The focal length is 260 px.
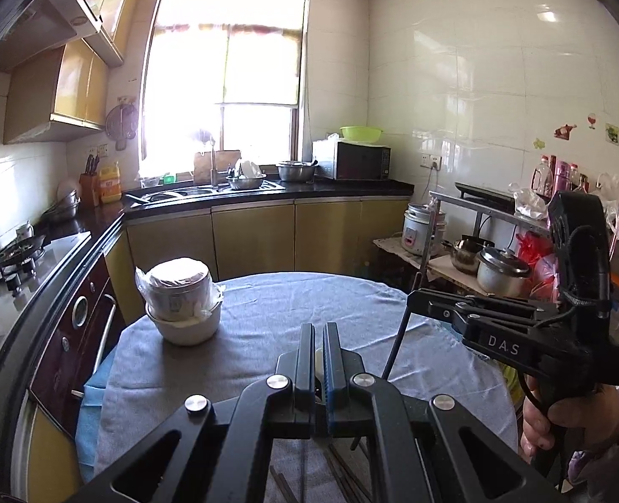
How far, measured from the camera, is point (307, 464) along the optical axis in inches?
11.11

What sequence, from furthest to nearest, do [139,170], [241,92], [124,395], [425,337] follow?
[241,92] > [139,170] > [425,337] > [124,395]

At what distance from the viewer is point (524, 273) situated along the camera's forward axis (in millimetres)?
669

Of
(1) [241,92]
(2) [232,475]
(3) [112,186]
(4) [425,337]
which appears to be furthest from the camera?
(1) [241,92]

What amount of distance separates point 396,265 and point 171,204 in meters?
1.246

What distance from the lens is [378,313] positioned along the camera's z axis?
25.72 inches

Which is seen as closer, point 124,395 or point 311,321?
point 124,395

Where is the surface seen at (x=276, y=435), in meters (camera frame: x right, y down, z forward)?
(-0.010, 0.054, 0.062)

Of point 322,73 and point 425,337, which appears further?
point 322,73

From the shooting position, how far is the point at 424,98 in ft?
4.545

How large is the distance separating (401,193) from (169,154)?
5.189 feet

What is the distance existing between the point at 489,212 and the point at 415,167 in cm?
97.6

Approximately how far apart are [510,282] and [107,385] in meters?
1.159

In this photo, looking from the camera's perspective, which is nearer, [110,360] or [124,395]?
[124,395]

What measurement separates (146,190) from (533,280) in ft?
6.812

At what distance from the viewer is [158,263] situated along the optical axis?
1.101m

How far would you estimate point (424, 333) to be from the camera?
0.569 m

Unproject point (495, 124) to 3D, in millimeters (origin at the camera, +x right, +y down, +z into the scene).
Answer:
(986, -696, 998)

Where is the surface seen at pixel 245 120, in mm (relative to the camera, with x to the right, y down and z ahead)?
(-457, -936, 1642)

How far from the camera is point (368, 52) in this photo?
1706 mm

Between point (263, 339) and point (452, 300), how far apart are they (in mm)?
458

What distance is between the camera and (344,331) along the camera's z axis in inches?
22.94

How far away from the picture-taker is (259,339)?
1.784 feet
